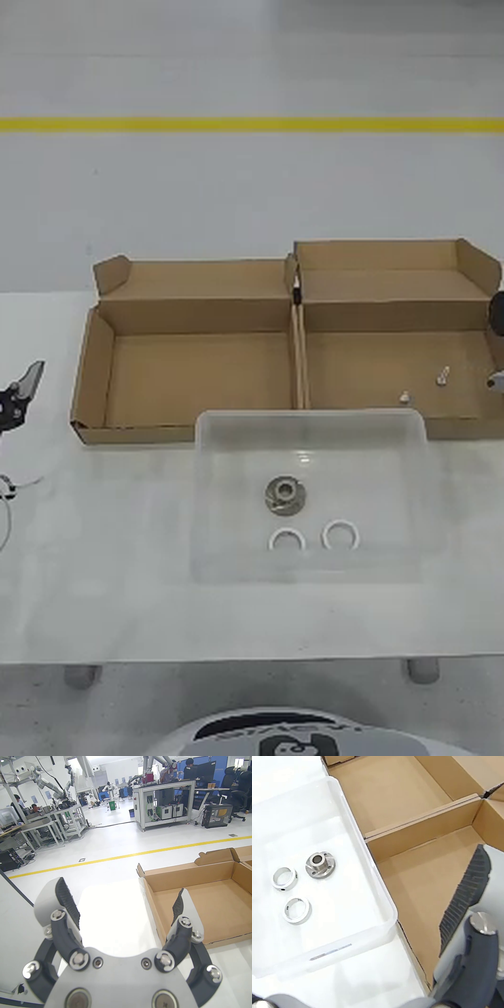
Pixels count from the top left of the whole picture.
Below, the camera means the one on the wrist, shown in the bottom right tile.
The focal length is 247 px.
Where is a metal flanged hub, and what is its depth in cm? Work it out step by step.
Location: (318, 864)
Endpoints: (310, 857), (331, 873)
Size in pixels = √((331 - 310)² + (873 - 857)²) = 26 px
Real size ≈ 4.9 cm
Distance from the camera = focal length · real size / size in pixels = 247 · 4.9 / 26 = 46.6 cm
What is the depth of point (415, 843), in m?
0.44
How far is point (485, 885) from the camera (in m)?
0.09
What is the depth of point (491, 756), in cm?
63.0
